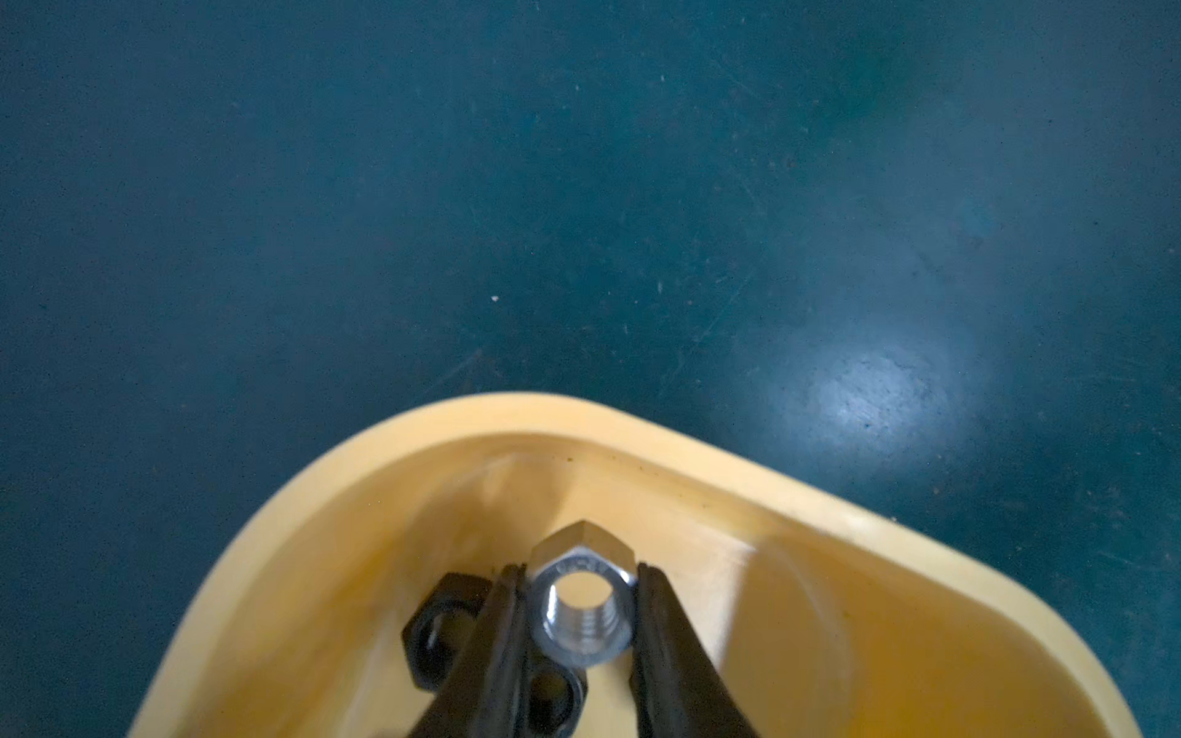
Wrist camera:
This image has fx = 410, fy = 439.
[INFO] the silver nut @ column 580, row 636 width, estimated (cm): 2.1
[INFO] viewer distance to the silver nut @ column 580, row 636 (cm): 8.8
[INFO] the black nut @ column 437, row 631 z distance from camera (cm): 11.1
